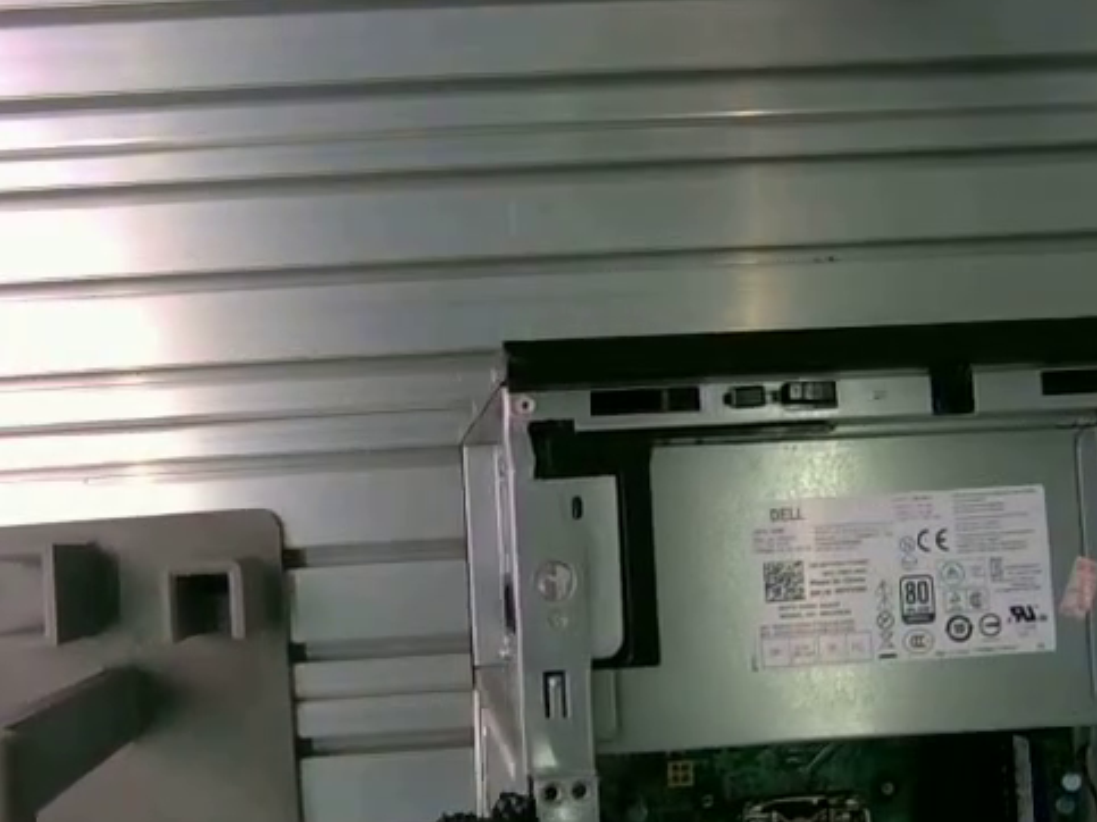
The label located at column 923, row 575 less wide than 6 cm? Yes.
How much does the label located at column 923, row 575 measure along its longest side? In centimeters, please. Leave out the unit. 7.5
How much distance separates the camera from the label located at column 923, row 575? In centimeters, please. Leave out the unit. 22.6
